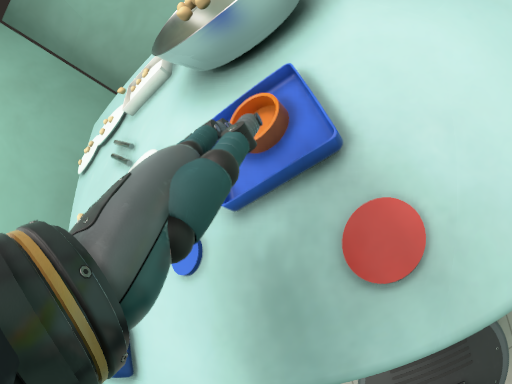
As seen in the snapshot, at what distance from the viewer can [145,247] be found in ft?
0.26

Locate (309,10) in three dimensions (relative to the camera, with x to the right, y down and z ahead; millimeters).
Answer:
(102, -346, 396)

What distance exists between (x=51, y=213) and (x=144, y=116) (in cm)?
99.3

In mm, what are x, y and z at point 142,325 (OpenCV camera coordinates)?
(-186, 219, 353)

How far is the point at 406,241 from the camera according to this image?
18.5 centimetres

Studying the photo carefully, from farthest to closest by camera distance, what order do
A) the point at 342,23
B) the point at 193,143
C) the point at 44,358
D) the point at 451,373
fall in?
1. the point at 451,373
2. the point at 342,23
3. the point at 193,143
4. the point at 44,358

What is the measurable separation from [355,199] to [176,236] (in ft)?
0.62

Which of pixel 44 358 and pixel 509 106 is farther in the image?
pixel 509 106

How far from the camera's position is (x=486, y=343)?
378 mm

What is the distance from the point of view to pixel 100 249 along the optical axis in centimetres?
6.8

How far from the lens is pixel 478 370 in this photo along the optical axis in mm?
358

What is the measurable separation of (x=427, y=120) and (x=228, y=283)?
11.12 inches

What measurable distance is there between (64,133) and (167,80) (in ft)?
4.22

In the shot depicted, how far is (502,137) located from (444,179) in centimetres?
7.9

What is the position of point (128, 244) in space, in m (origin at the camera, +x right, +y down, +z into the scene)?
(-0.041, 0.017, 0.074)

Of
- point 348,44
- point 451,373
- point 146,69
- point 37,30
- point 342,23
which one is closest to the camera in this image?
point 348,44

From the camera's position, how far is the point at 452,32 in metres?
0.21

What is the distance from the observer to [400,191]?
0.21m

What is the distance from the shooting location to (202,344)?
10.79 inches

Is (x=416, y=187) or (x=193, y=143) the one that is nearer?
(x=193, y=143)

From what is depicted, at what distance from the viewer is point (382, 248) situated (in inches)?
7.69

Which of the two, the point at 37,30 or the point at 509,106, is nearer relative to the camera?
the point at 509,106

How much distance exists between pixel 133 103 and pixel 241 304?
26.79 inches
